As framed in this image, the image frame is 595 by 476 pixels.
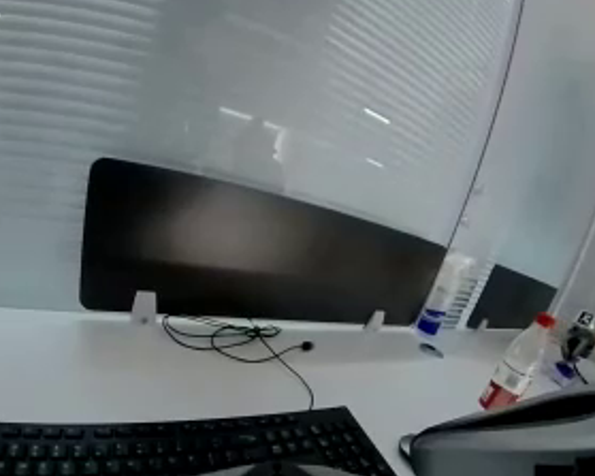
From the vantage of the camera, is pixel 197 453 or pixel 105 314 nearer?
pixel 197 453

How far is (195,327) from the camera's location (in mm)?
525

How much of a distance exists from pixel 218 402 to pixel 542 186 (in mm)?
1268

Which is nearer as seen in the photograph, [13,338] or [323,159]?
[13,338]

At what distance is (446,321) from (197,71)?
36.69 inches

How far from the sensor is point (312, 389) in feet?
1.49

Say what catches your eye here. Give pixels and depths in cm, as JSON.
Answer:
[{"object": "black keyboard", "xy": [152, 459], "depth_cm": 22.8}]

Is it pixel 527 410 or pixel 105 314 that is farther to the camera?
pixel 105 314

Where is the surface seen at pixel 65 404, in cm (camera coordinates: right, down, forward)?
(-25.9, 17.4, 27.1)

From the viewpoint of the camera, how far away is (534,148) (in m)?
0.95

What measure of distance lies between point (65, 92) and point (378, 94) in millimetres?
549

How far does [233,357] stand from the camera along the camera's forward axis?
474 millimetres

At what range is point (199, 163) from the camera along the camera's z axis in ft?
1.69

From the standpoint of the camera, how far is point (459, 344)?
872mm

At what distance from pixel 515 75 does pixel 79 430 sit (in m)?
1.22

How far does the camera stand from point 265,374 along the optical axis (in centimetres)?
45.8

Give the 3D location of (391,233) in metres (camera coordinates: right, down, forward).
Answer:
(0.203, -0.013, 0.698)

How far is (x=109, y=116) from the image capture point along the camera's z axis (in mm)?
434
